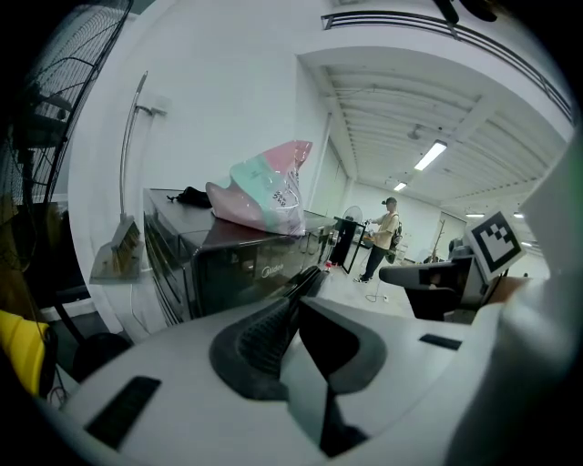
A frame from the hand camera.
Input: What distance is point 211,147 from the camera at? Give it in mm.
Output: around 642mm
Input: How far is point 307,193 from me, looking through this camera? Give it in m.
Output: around 1.987m
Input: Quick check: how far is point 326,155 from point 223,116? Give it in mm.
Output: around 2261mm
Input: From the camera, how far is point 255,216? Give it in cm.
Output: around 14.3cm
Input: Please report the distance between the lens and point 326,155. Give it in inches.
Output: around 95.0in
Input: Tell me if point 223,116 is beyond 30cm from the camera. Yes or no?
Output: yes
